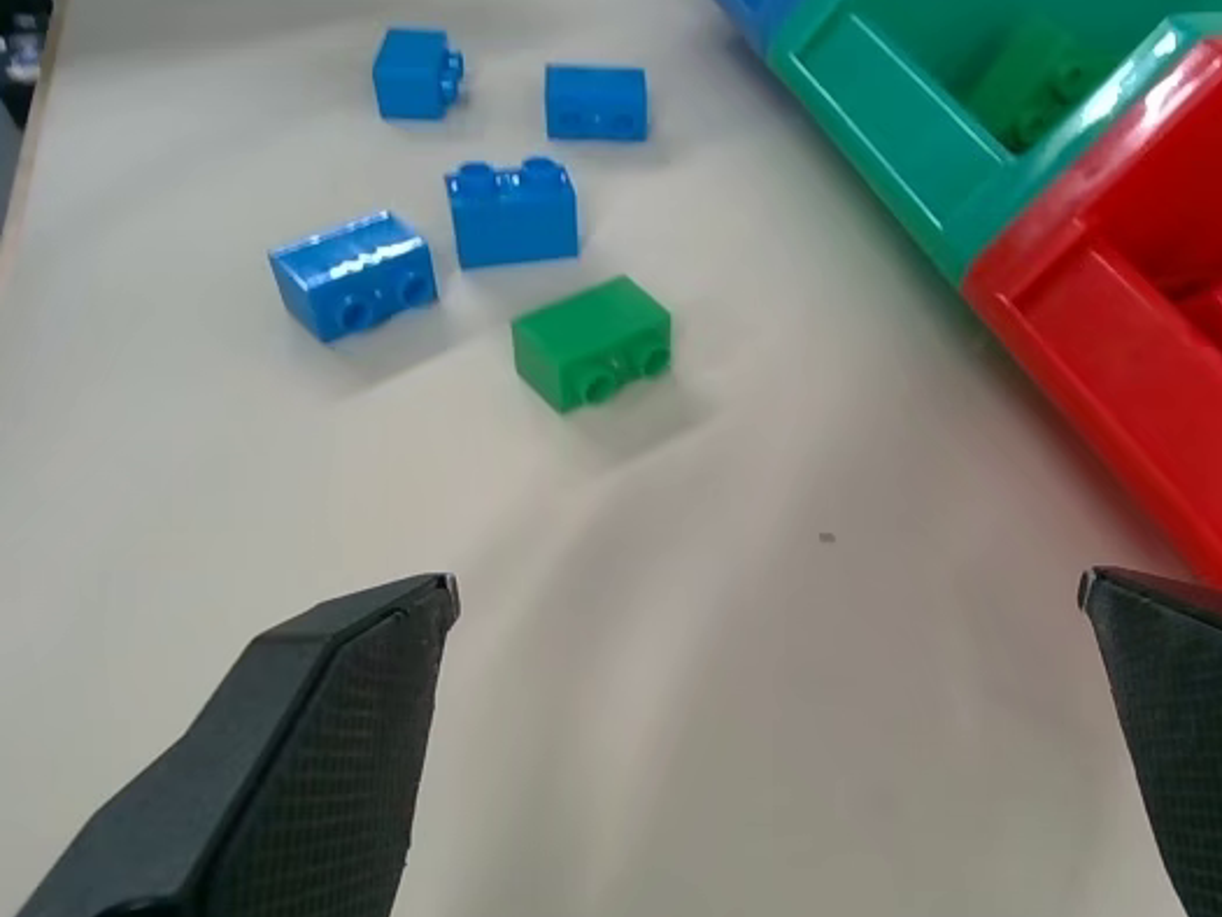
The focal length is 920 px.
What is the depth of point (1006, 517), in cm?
19.3
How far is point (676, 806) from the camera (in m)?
0.146
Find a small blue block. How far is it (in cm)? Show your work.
Position in the image: (343, 278)
Endpoints: (284, 303), (428, 250)
Apparent span = √((428 - 284)² + (303 - 250)²) = 153 px
Real span ≈ 3.5 cm
Depth = focal length · real span / apparent span = 920 · 3.5 / 153 = 21.0 cm
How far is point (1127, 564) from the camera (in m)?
0.187
